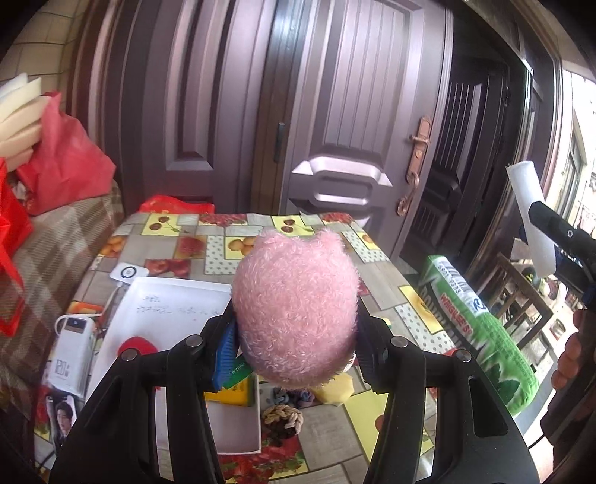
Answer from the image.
At what distance from the camera does point <140, 215> appear? Round it.
=> Close to 25 inches.
i need the depth for point <313, 359>
Round it.
=> About 3 inches.
From where the camera sits, does point <368, 298> lie nearer than point <300, 264>?
=> nope
What is the true 3D distance from point <309, 190> to point <300, 264>? Round it.
=> The distance is about 37 inches.
Depth estimate for point <309, 190>, please. Round it.
=> I'd estimate 39 inches.
Distance of point <468, 179> from the lens? Round it.
=> 53 inches.
